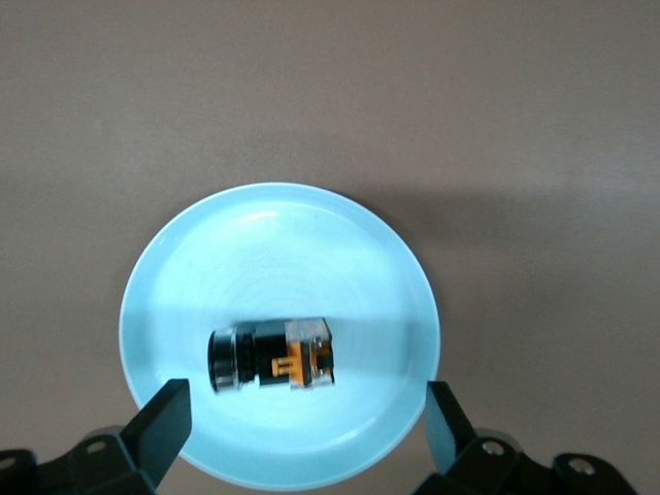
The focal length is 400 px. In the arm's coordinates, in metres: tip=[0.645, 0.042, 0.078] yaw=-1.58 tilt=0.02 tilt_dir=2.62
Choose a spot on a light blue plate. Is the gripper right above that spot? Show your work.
Light blue plate: at (145, 279)
Where the gripper would land: (315, 357)
Gap right in the image ≈ -0.096 m
Gap up in the image ≈ 0.041 m
Image right, in the arm's axes = (cos(yaw), sin(yaw)) = (cos(-1.58), sin(-1.58)) = (-0.009, -1.000)
Image up, in the arm's axes = (-sin(yaw), cos(yaw)) = (1.000, -0.009)
Move = gap right * image right + gap up * image up = -0.096 * (-0.009, -1.000) + 0.041 * (1.000, -0.009) = (0.042, 0.096) m
New position = tip + move = (0.645, 0.042) + (0.042, 0.096) = (0.687, 0.138) m
Distance to move = sqrt(0.042^2 + 0.096^2) = 0.105 m
Lined up (within 0.02 m)? 0.105 >= 0.02, so no
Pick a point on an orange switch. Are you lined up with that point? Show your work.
Orange switch: at (273, 356)
Where the gripper would land: (315, 357)
Gap right in the image ≈ -0.022 m
Gap up in the image ≈ 0.001 m
Image right, in the arm's axes = (cos(yaw), sin(yaw)) = (cos(-1.58), sin(-1.58)) = (-0.009, -1.000)
Image up, in the arm's axes = (-sin(yaw), cos(yaw)) = (1.000, -0.009)
Move = gap right * image right + gap up * image up = -0.022 * (-0.009, -1.000) + 0.001 * (1.000, -0.009) = (0.001, 0.022) m
New position = tip + move = (0.645, 0.042) + (0.001, 0.022) = (0.646, 0.064) m
Distance to move = sqrt(0.001^2 + 0.022^2) = 0.022 m
Lined up (within 0.02 m)? 0.022 >= 0.02, so no
